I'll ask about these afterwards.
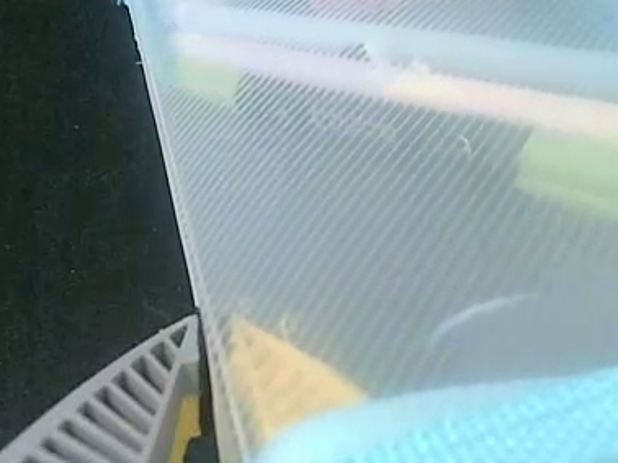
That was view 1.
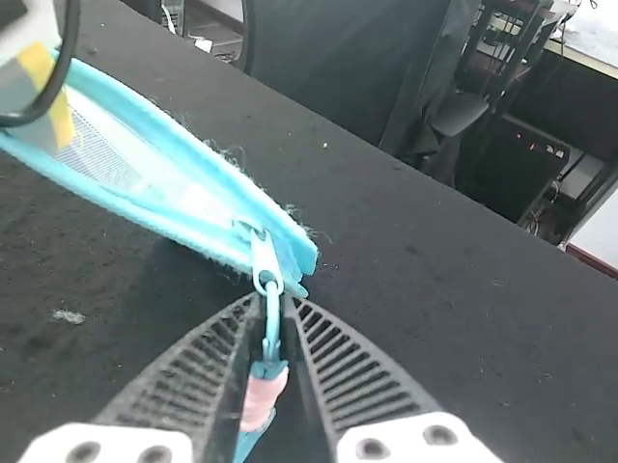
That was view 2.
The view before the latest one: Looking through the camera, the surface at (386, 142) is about 0.206 m away.
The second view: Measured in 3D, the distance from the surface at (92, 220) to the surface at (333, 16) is 0.493 m.
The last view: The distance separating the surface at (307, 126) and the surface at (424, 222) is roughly 0.167 m.
